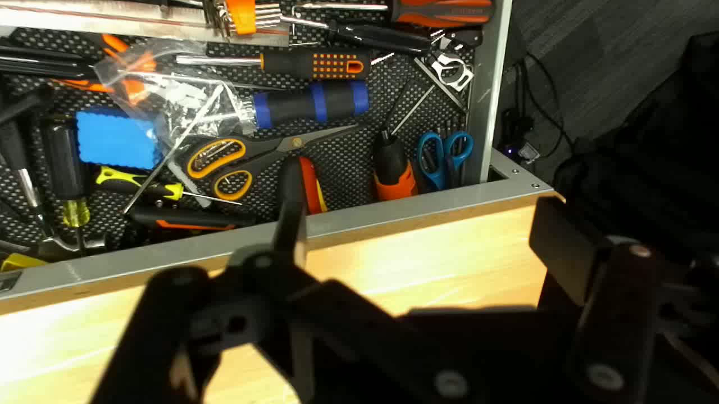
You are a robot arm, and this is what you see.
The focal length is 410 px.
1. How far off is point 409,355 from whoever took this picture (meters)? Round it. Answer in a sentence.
It's 0.07 metres away.
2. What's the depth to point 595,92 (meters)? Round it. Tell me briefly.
Around 1.87 metres.
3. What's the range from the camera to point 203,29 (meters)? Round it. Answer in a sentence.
It's 0.34 metres away.
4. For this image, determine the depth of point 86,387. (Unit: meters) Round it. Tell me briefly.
Around 0.39 metres.
